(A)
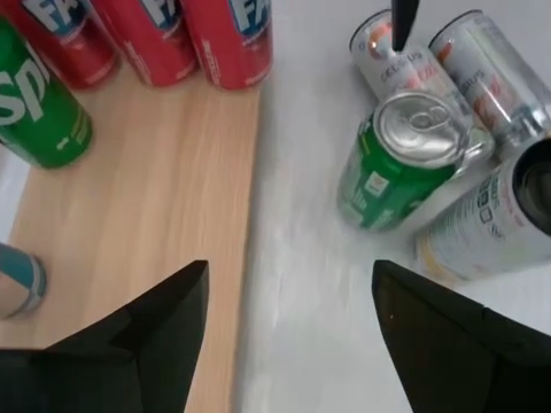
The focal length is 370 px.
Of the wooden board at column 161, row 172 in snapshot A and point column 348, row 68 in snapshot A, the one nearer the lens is the wooden board at column 161, row 172 in snapshot A.
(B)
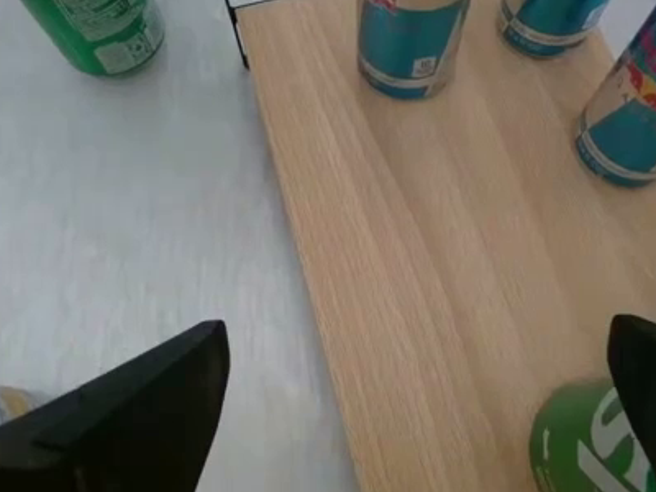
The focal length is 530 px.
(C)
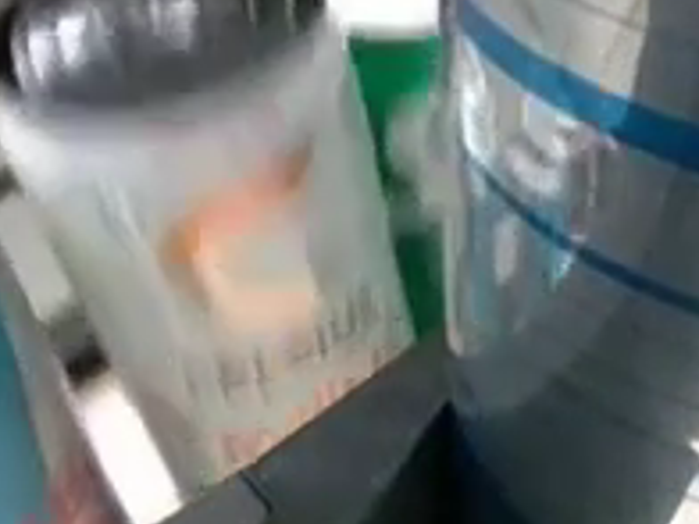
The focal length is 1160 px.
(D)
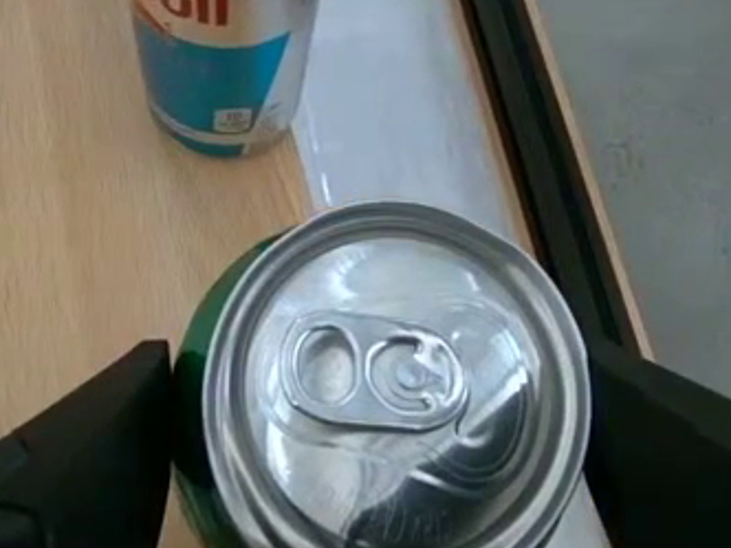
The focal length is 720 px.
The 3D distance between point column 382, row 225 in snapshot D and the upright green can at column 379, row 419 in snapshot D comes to 2.9 cm.
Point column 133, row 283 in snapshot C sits 19.6 cm from the camera.
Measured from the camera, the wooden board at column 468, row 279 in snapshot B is 24.7 cm away.
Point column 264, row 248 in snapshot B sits 30.7 cm from the camera.
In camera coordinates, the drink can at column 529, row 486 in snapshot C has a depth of 7.9 cm.
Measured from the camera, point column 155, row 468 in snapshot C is 38.4 cm away.
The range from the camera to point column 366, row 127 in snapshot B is 27.7 cm.
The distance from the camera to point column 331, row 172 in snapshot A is 34.8 cm.
